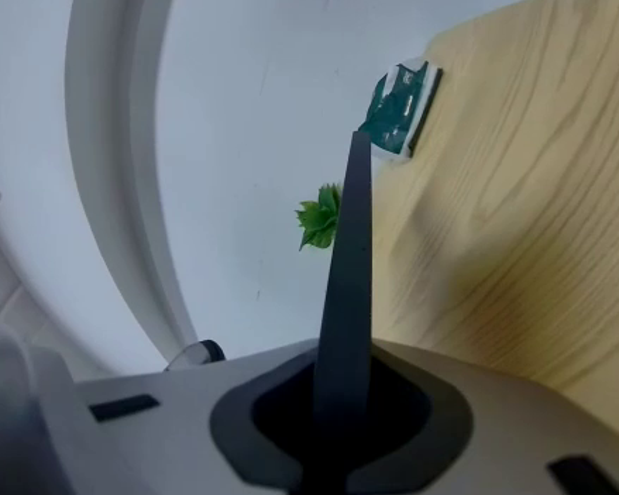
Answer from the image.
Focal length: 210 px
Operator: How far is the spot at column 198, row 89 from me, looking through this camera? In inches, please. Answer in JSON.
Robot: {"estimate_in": 16.4}
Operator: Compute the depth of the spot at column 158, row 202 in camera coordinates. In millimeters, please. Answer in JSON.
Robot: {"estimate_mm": 632}
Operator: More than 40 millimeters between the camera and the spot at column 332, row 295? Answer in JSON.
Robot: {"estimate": true}
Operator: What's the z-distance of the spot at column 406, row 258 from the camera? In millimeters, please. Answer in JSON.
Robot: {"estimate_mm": 288}
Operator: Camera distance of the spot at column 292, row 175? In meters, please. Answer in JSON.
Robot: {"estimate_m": 0.539}
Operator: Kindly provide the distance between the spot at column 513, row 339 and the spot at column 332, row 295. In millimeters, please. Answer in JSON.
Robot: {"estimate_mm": 144}
